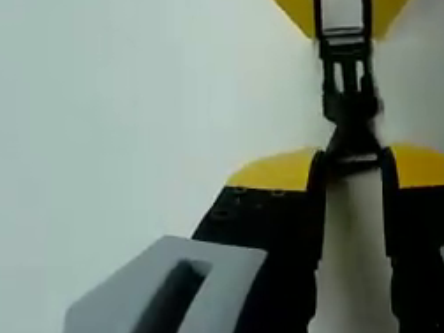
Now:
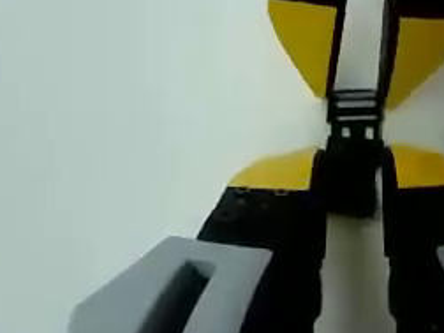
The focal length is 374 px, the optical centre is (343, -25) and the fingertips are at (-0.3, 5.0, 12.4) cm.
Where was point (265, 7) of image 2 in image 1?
out of view
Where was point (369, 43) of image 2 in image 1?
out of view
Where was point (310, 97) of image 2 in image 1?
[301, 41]
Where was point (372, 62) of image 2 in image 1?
out of view
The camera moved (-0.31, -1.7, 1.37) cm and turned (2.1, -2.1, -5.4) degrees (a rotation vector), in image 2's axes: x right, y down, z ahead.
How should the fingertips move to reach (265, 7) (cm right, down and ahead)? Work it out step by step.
Match in image 1: out of view, so can't triangulate
Depth ~ 17.0 cm
Right of the camera = (x - centre x) * depth / focal length = (265 - 343) * 17.0 / 374 = -3.5 cm
Down from the camera = (y - centre y) * depth / focal length = (7 - (-25)) * 17.0 / 374 = 1.5 cm
Offset = (right, down, depth) - fingertips = (-3.5, 1.5, 17.0) - (-0.3, 5.0, 12.4) = (-3.2, -3.5, 4.6) cm
If I closed now, would that point be between the fingertips? no
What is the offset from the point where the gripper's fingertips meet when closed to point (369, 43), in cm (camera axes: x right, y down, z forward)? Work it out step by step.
Match in image 1: out of view, so can't triangulate
Depth ~ 15.7 cm
Right of the camera = (x - centre x) * depth / focal length = (369 - 343) * 15.7 / 374 = 1.1 cm
Down from the camera = (y - centre y) * depth / focal length = (43 - (-25)) * 15.7 / 374 = 2.9 cm
Offset = (right, down, depth) - fingertips = (1.1, 2.9, 15.7) - (-0.3, 5.0, 12.4) = (1.4, -2.1, 3.3) cm
If I closed now, would that point be between the fingertips? no
